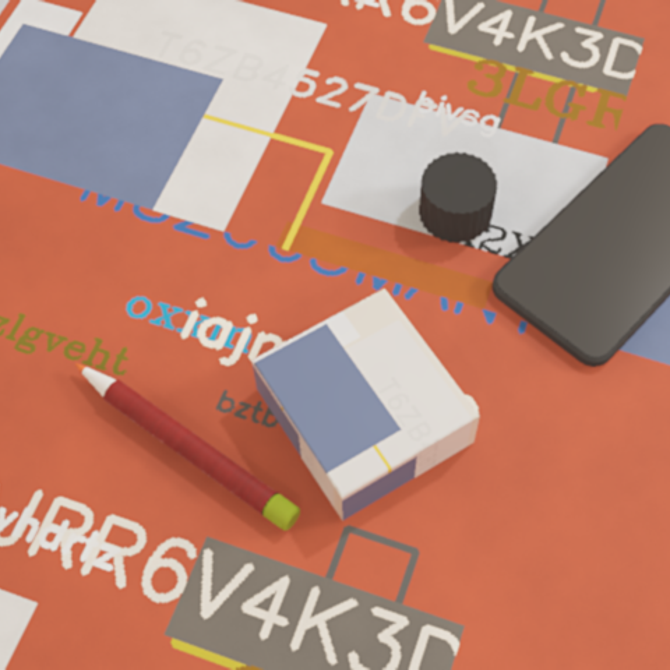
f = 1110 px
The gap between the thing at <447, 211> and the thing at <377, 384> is 0.057 metres.
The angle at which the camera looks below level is 61 degrees.
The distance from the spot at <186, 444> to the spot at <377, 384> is 0.092 metres.
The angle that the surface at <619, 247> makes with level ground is 0 degrees.
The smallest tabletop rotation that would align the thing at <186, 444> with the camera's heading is 51 degrees.
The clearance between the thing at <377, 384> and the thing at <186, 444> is 0.014 metres.
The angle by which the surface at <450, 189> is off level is 0 degrees.
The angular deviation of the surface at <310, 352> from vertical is 90 degrees.
